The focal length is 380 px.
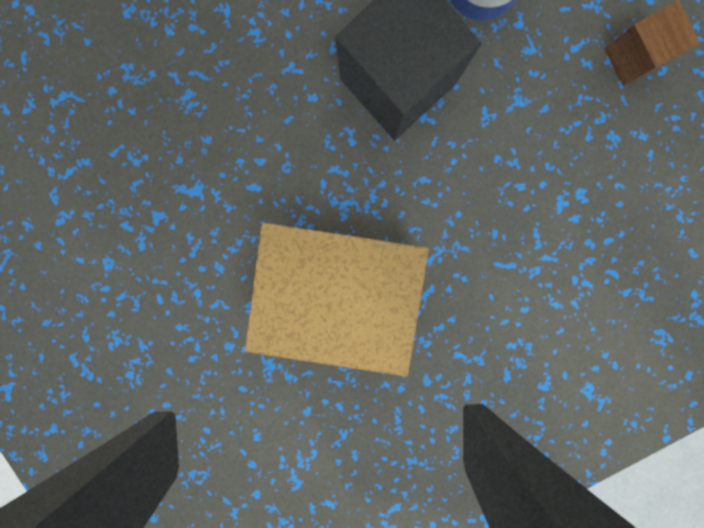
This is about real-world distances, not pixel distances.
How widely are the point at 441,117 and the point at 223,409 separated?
0.881 feet

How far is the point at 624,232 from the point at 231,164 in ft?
0.94

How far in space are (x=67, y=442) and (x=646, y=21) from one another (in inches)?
19.49

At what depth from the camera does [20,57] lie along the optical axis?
270 mm

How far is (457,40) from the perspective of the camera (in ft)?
0.68

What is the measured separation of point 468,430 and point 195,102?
275mm

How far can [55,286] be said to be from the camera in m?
0.28

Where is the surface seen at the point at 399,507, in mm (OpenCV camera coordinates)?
(37, 186, 288)

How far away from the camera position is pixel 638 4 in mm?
259

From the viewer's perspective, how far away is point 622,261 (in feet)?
0.89

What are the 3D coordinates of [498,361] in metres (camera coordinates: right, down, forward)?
(0.108, 0.072, 0.278)

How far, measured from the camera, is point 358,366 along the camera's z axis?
0.713 feet

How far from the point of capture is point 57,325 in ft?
0.93

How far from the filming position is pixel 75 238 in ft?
0.91
